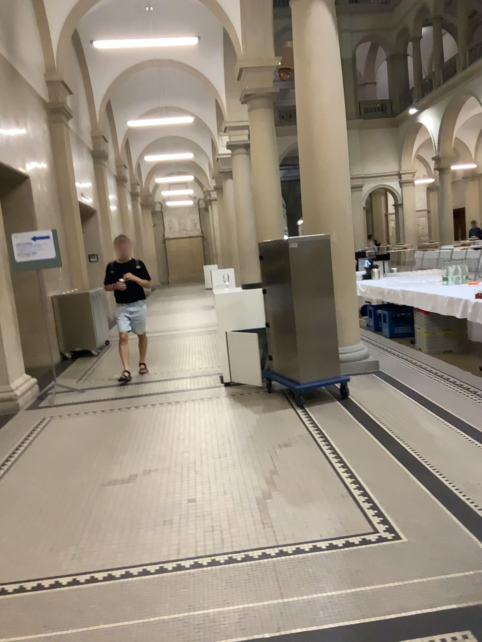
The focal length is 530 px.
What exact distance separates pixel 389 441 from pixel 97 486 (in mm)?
1980

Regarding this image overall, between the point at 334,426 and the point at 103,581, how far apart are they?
87.5 inches

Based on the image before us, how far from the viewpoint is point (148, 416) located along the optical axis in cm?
481

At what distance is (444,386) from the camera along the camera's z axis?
15.7 ft

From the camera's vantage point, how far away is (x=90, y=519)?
2.96 meters

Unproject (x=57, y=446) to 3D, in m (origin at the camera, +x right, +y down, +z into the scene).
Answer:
(-1.45, 1.01, 4.18)

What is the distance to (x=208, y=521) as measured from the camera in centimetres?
281

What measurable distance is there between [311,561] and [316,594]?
0.23 meters

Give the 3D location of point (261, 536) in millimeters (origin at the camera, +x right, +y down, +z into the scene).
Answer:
(94, 1076, 2617)

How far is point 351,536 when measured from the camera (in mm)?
2545

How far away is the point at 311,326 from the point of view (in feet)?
15.6

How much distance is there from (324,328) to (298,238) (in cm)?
84

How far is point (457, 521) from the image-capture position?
260 centimetres

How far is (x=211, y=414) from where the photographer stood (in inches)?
187

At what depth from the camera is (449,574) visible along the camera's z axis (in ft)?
7.23

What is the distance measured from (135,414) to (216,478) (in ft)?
5.83

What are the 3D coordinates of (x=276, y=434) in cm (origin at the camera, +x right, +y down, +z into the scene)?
(26, 88, 408)

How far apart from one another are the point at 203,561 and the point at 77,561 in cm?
62
